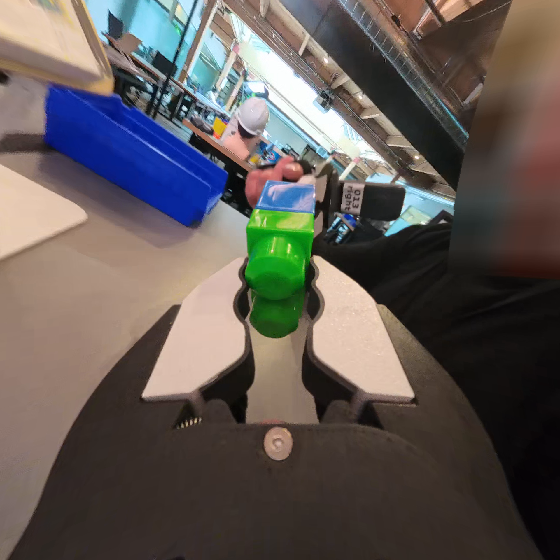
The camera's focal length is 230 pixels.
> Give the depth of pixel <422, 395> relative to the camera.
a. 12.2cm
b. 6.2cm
b. 6.2cm
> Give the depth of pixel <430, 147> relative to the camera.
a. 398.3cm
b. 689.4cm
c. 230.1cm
a. 398.3cm
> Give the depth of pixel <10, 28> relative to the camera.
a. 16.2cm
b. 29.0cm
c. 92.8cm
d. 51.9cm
a. 16.2cm
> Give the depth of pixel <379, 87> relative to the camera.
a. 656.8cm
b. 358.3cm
b. 358.3cm
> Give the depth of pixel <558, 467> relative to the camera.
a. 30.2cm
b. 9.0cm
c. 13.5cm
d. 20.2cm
d. 20.2cm
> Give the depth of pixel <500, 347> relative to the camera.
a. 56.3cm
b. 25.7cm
b. 25.7cm
